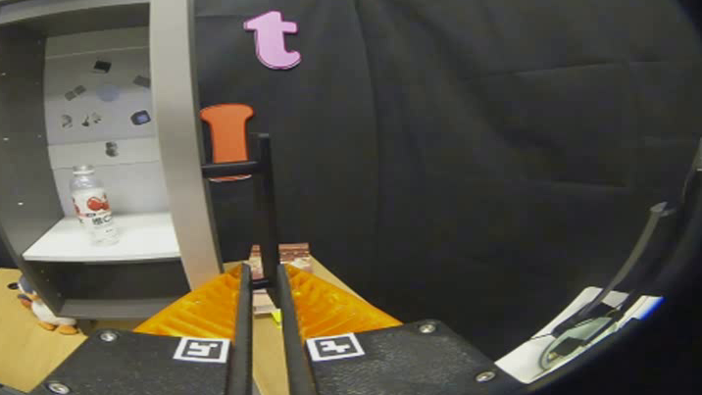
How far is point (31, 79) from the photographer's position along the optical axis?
13.20 inches

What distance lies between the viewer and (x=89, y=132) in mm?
507

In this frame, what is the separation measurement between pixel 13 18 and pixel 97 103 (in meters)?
0.326

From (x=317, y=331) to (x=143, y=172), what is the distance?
710 millimetres

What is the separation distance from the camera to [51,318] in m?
0.372

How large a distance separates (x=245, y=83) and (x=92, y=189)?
0.599 m

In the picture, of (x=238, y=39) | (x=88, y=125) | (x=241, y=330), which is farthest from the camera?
(x=238, y=39)

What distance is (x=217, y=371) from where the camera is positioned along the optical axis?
2.51 inches

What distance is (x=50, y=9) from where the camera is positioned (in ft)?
0.744

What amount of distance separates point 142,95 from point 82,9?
0.986 feet

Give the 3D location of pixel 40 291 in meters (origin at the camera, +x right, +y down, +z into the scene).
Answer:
(-0.549, 0.252, 0.347)

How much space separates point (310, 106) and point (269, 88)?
0.141m

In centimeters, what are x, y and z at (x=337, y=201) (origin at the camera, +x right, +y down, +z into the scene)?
(-4.3, 1.5, 102.8)

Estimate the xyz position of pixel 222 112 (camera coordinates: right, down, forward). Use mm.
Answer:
(-341, -259, 754)

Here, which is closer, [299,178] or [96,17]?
[96,17]

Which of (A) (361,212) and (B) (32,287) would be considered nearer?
(B) (32,287)

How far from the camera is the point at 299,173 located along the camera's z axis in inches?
36.80

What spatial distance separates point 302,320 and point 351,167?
3.055 feet

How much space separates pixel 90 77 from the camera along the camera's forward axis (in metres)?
0.462

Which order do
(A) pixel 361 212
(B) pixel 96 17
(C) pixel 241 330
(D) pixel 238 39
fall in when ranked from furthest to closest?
(A) pixel 361 212 → (D) pixel 238 39 → (B) pixel 96 17 → (C) pixel 241 330

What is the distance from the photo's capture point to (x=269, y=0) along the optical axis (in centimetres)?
75.5

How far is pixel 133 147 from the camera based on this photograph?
0.581 metres

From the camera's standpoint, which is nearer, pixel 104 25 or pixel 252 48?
pixel 104 25
